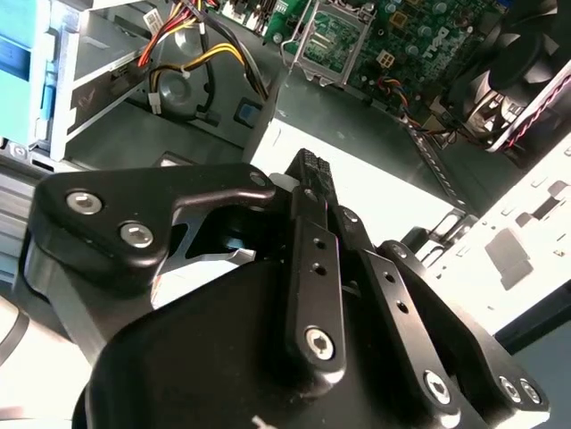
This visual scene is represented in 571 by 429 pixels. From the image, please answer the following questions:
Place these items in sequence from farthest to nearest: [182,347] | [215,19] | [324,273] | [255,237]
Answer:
[215,19] > [255,237] > [324,273] > [182,347]

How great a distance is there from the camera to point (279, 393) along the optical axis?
0.06 m

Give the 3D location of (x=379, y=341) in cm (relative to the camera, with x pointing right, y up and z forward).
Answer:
(2.2, -3.0, 8.2)

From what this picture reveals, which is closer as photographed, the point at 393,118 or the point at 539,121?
the point at 539,121

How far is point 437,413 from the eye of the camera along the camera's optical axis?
0.205 feet

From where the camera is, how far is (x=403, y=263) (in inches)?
4.67

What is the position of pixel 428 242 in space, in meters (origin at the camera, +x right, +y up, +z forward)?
(0.094, -0.020, 0.231)

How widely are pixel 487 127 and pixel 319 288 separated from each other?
0.766ft

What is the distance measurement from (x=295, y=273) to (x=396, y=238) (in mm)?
176

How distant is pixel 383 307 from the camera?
8.4 cm

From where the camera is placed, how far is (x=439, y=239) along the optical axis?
0.770ft

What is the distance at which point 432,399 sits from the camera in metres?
0.07

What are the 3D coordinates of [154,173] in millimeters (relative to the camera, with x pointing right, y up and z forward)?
(-36, 11, 96)

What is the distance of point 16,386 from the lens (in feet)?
1.19

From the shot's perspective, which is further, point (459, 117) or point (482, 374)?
point (459, 117)

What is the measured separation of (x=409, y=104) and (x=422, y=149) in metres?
0.05

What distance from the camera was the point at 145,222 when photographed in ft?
0.26

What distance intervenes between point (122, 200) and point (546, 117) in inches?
8.49

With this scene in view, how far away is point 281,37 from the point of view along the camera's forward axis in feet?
0.98

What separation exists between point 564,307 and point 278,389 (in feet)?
7.04

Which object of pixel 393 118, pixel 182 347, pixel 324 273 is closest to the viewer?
pixel 182 347

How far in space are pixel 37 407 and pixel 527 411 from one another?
45.8 cm
